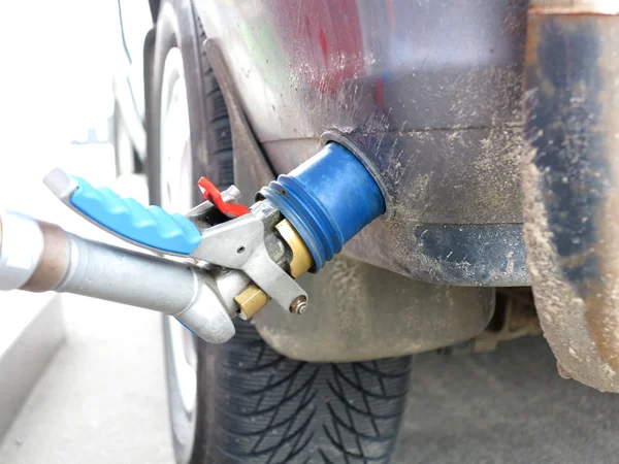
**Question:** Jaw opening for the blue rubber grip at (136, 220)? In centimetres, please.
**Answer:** 2.4

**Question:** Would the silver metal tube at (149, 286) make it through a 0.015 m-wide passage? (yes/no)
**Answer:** No.

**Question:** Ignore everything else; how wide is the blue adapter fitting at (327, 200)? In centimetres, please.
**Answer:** 7.1

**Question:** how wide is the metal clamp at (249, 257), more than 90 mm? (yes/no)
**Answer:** No.

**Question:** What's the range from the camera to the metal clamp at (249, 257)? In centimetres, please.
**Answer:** 65.7

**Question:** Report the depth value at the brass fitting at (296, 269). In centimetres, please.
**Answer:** 68.5

